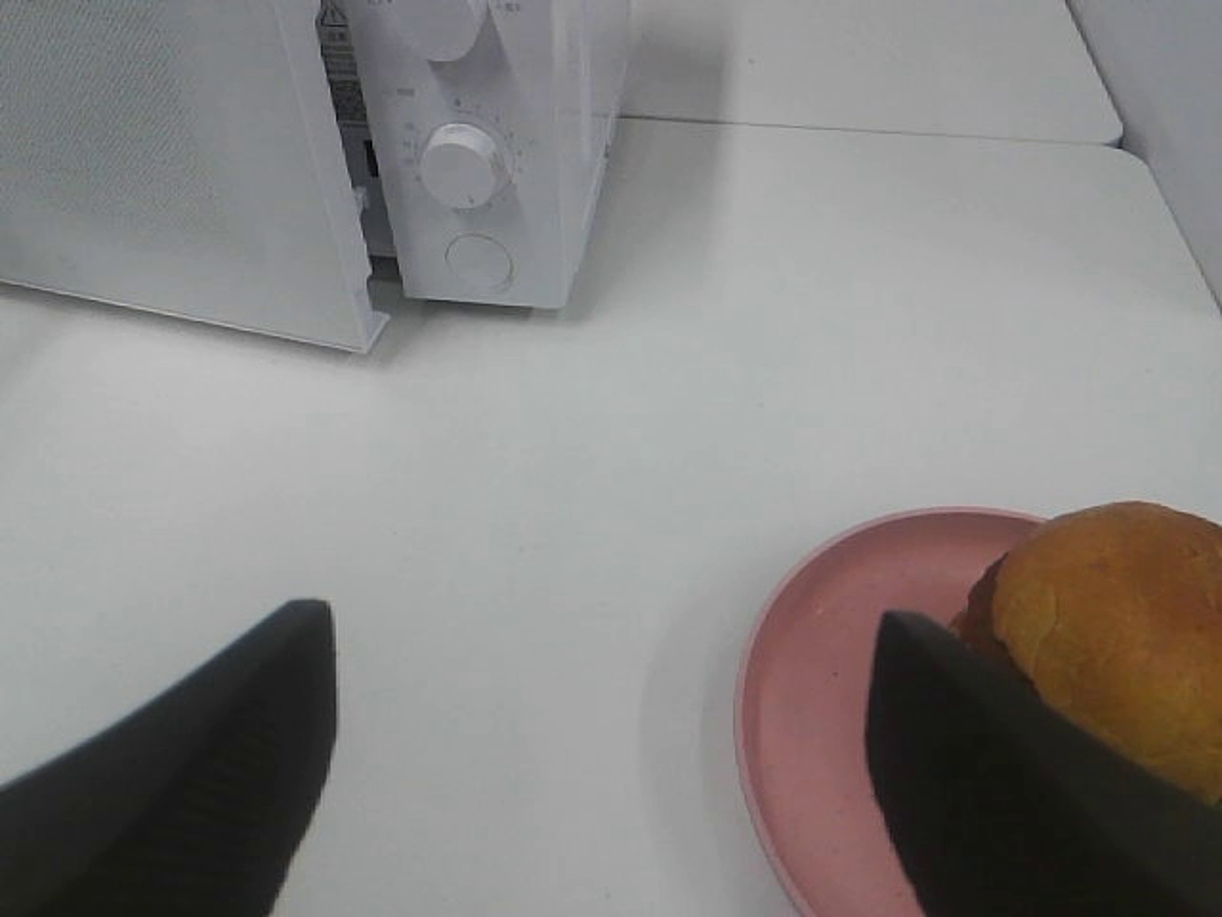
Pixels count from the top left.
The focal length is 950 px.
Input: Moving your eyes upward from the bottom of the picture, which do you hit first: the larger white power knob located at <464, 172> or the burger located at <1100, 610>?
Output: the burger
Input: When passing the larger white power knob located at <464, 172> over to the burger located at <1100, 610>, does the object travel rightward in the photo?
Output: yes
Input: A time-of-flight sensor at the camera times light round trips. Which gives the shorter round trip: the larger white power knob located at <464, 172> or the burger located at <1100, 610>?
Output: the burger
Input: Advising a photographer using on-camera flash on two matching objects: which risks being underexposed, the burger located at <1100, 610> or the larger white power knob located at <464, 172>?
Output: the larger white power knob
